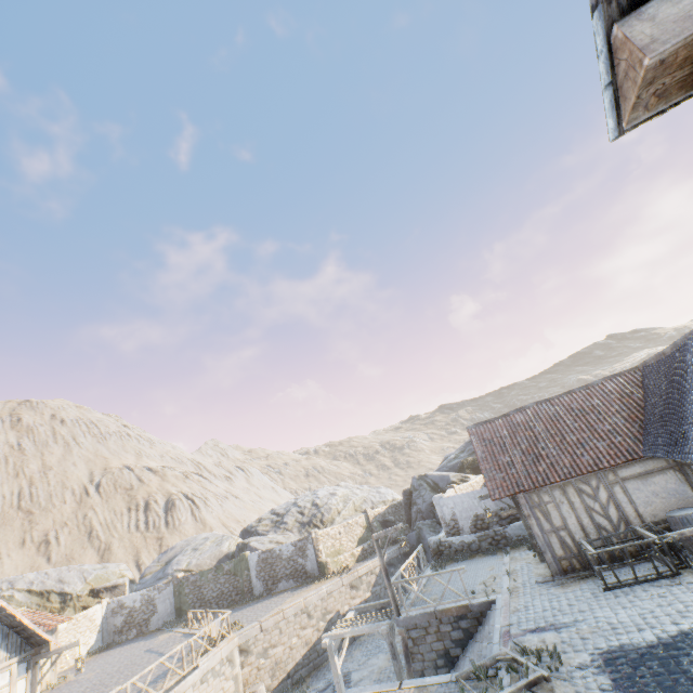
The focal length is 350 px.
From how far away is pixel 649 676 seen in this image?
21.9 feet

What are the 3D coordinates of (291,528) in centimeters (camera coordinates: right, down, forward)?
(-541, 1803, 3425)

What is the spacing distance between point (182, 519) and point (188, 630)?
37.3 m

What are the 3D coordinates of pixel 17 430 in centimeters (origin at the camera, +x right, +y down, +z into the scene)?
(-6716, 1715, 7081)

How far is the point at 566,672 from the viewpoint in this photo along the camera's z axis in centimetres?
748

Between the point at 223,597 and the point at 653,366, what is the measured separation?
3167 centimetres

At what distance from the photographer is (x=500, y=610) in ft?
36.8

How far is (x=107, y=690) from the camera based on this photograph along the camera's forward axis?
53.9 ft

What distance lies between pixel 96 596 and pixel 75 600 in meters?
1.45

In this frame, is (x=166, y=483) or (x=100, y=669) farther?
(x=166, y=483)

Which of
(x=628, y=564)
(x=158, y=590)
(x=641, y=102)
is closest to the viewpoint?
(x=641, y=102)

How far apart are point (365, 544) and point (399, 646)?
31.6 ft

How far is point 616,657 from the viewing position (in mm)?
7438

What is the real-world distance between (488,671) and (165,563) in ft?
117

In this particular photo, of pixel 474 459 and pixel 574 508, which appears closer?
pixel 574 508

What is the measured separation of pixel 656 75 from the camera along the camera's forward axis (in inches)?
55.2

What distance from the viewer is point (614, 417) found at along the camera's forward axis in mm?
13797

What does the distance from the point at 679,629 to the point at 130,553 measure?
5886cm

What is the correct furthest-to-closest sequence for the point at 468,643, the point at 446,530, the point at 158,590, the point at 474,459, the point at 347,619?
the point at 474,459 → the point at 158,590 → the point at 446,530 → the point at 347,619 → the point at 468,643

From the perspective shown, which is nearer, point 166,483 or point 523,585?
point 523,585

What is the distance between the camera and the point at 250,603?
82.3ft

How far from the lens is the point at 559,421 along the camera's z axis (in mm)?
14867

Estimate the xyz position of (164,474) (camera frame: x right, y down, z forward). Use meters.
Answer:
(-36.23, 25.48, 68.81)
